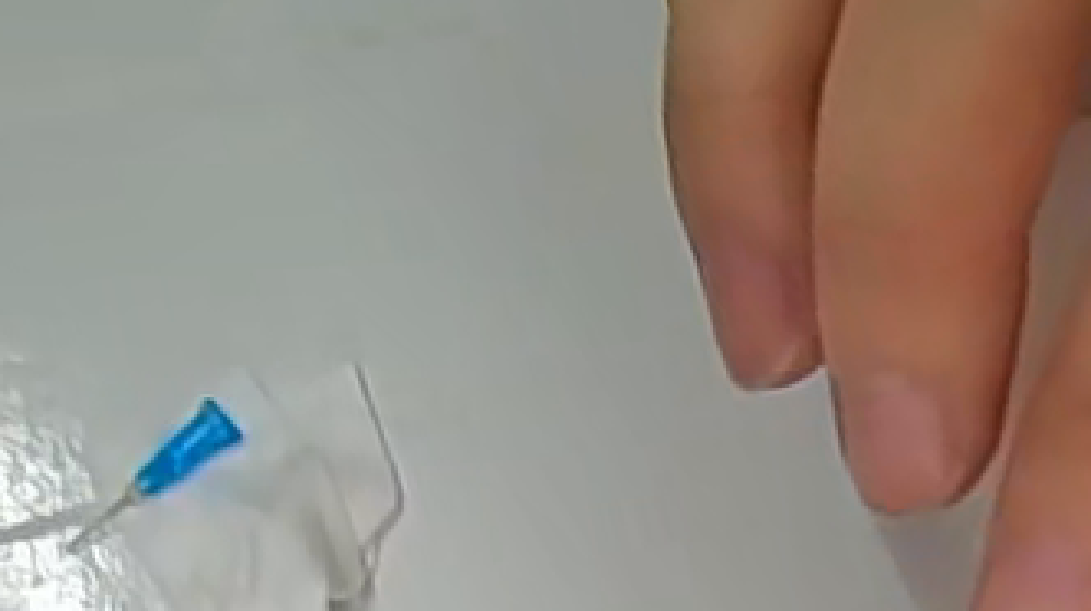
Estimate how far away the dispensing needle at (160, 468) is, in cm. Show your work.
Opposite edges: (69, 543), (242, 428)
Actual size ≈ 3.1 cm
Apparent size = √((242 − 69)² + (543 − 428)²) = 208 px
Focal length ≈ 1930 px
Distance = focal length × actual size ÷ apparent size = 1930 × 3.1 ÷ 208 = 28.8 cm
